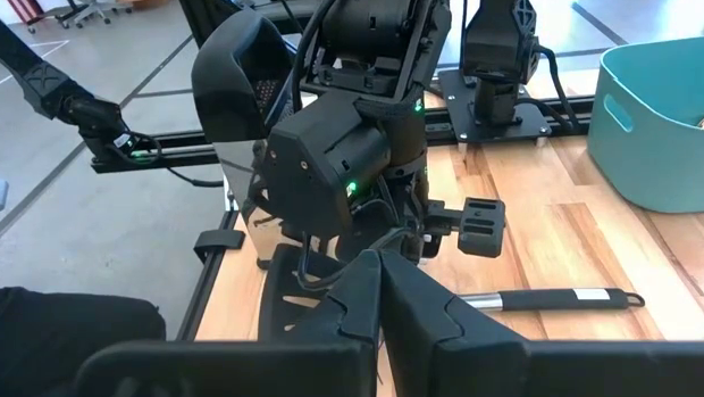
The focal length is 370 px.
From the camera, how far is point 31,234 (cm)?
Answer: 177.0 centimeters
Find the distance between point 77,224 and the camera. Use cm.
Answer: 178.5 centimeters
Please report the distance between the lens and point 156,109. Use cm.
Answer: 257.8 centimeters
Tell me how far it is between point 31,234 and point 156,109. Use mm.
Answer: 1157 millimeters
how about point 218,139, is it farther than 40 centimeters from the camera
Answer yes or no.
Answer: No
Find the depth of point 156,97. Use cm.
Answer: 273.6 centimeters
